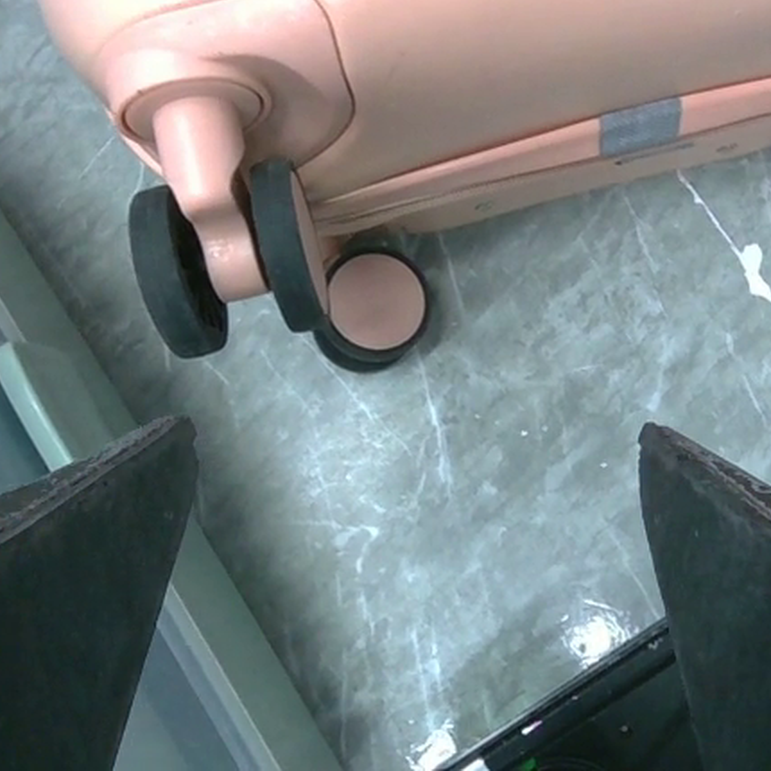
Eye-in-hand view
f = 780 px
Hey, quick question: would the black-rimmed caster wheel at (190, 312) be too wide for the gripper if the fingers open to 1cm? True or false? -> True.
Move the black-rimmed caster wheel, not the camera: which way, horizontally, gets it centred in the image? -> right
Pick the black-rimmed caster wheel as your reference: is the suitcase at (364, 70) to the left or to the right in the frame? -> right
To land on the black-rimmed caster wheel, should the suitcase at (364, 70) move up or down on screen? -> down
